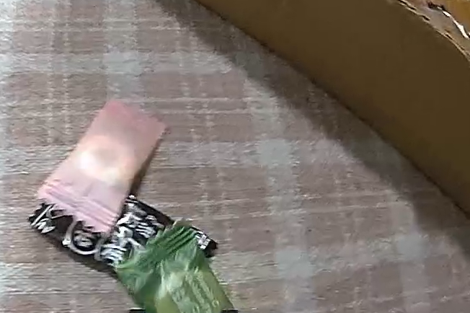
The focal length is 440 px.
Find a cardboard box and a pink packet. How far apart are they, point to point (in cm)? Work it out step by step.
Cardboard box: at (349, 34), depth: about 12.4 cm
Pink packet: at (102, 168), depth: about 12.6 cm
Offset across the image: about 8.7 cm
Depth offset = 12.6 - 12.4 = 0.2 cm
Straight-line distance = sqrt(offset across the image^2 + depth offset^2) = sqrt(8.7^2 + 0.2^2) = 8.7 cm
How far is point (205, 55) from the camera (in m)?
0.160
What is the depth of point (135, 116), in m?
0.145
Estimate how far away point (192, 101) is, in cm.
15.2
